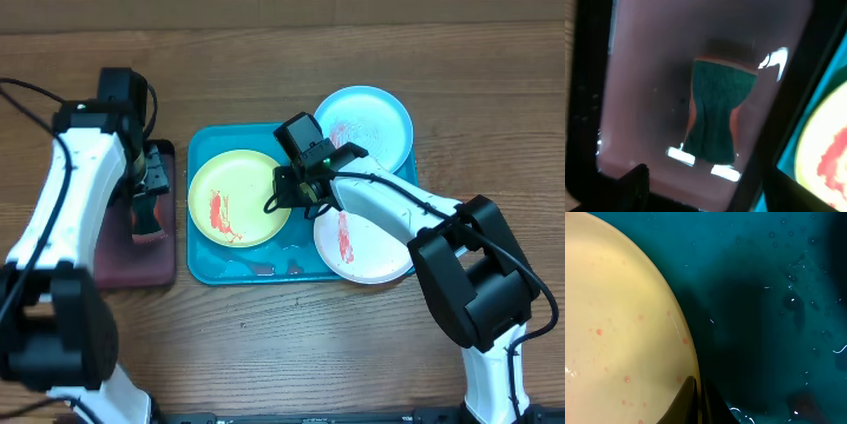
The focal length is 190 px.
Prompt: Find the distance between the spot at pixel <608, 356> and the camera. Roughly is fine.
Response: ~11 cm.

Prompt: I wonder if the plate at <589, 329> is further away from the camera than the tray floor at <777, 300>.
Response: Yes.

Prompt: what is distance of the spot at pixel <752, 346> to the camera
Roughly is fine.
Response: ~9 cm.

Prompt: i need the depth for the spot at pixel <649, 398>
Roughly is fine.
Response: ~11 cm.

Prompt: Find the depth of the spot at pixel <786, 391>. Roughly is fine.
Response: ~9 cm.

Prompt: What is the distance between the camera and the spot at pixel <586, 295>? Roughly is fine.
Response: ~11 cm.

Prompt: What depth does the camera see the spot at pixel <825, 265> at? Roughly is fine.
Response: ~8 cm.

